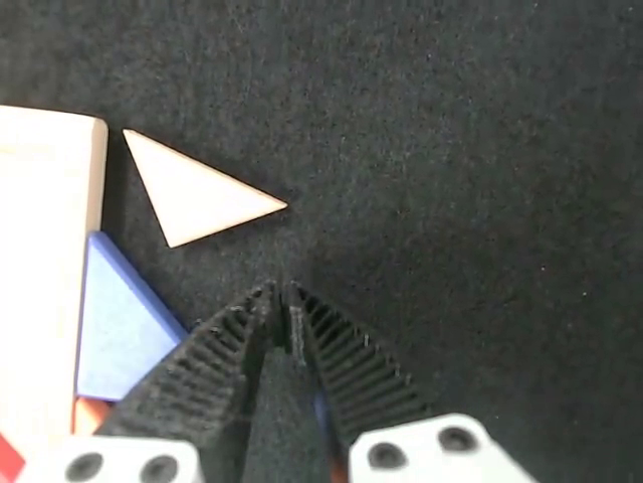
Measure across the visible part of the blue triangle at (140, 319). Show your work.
Real size: about 2.7 cm
Endpoints: (82, 314), (179, 323)
Apparent size = sqrt((179 - 82)^2 + (323 - 314)^2) = 97 px
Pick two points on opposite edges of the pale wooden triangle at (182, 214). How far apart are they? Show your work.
Real size: about 2.6 cm
Endpoints: (168, 246), (206, 165)
Apparent size = sqrt((206 - 168)^2 + (246 - 165)^2) = 89 px
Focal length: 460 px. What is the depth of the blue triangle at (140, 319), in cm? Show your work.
Distance from the camera = focal length * real size / apparent size = 460 * 2.7 / 97 = 12.8 cm
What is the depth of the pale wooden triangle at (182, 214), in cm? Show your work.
Distance from the camera = focal length * real size / apparent size = 460 * 2.6 / 89 = 13.4 cm
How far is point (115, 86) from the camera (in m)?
0.134
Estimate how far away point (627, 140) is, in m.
0.133
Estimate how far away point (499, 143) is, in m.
0.134
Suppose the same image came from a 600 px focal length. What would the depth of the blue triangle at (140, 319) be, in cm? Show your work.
Distance from the camera = focal length * real size / apparent size = 600 * 2.7 / 97 = 16.7 cm
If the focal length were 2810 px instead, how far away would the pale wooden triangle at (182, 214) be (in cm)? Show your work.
Distance from the camera = focal length * real size / apparent size = 2810 * 2.6 / 89 = 82.1 cm
